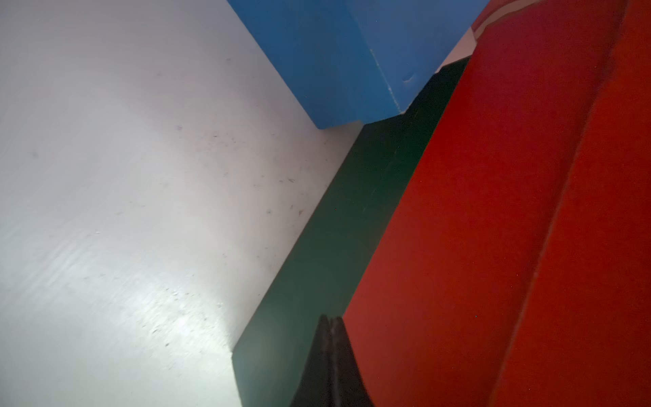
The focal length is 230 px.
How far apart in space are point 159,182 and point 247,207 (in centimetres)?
7.1

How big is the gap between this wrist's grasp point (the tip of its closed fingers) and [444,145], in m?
0.12

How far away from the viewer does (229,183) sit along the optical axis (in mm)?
208

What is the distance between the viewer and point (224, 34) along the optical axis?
0.19 metres

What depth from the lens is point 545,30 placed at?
140 millimetres

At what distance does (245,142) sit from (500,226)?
7.79 inches

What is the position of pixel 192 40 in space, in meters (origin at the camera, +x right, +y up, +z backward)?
(-0.108, 0.120, -0.182)

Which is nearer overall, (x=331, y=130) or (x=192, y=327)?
(x=192, y=327)

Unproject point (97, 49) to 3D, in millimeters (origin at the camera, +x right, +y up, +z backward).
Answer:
(-157, 97, -155)

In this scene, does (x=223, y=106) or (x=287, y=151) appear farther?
(x=287, y=151)

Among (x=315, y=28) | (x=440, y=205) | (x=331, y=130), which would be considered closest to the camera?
(x=440, y=205)

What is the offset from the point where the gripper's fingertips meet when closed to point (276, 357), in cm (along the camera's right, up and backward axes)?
(-3.9, -6.3, -8.0)

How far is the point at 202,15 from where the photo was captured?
0.603 ft

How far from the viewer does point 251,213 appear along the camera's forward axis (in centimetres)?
22.1

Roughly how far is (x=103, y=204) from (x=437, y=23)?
0.27m

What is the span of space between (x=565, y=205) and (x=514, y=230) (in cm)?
1.8

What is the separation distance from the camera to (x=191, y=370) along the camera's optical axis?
0.683 ft

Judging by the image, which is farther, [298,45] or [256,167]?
[256,167]

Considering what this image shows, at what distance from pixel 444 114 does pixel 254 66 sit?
0.17 metres

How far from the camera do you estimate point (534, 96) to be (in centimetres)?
12.1

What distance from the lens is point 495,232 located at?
0.10m

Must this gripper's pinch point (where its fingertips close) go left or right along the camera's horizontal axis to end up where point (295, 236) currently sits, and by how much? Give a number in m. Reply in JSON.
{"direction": "left", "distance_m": 0.033}

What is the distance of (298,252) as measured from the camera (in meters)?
0.23

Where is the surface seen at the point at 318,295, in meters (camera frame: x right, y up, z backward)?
(-0.006, -0.070, -0.178)

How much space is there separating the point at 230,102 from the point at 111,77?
0.258 ft

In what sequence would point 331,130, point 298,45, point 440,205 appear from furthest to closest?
point 331,130
point 298,45
point 440,205

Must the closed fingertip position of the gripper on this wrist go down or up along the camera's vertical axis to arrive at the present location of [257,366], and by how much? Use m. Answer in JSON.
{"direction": "down", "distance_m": 0.076}
